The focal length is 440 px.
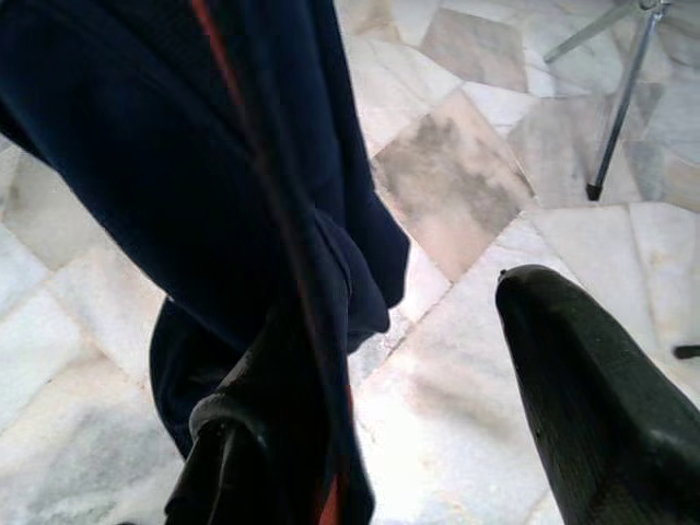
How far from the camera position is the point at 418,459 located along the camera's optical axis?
0.71m

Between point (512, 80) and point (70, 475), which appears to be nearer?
point (70, 475)

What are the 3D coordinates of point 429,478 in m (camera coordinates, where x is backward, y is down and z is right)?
(-0.698, 0.350, 0.128)

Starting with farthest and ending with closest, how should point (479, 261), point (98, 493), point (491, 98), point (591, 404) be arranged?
point (491, 98) > point (479, 261) > point (98, 493) > point (591, 404)

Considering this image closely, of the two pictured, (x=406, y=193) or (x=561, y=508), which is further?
(x=406, y=193)

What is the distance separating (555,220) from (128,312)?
0.86m

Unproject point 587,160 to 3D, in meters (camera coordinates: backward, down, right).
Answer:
(-1.006, -0.226, 0.548)

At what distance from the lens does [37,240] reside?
852mm

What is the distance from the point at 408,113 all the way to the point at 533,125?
30.0 cm

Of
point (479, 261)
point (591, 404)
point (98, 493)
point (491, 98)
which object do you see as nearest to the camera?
point (591, 404)

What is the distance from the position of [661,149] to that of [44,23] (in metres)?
1.26

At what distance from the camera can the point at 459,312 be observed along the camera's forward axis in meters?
0.83

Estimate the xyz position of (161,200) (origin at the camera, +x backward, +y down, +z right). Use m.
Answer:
(-0.086, -0.011, -0.037)

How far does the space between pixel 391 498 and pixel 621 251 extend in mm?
670

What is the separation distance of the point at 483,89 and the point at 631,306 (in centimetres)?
60.3

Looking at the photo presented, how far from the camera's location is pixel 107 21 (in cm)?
6.9

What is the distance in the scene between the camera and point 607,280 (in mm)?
874

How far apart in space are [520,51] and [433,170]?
0.48 m

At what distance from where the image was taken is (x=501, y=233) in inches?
35.67

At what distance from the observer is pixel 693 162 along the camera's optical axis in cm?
102.1

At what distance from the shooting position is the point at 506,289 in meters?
0.10

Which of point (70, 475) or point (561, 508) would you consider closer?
point (561, 508)

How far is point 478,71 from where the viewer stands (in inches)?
43.76
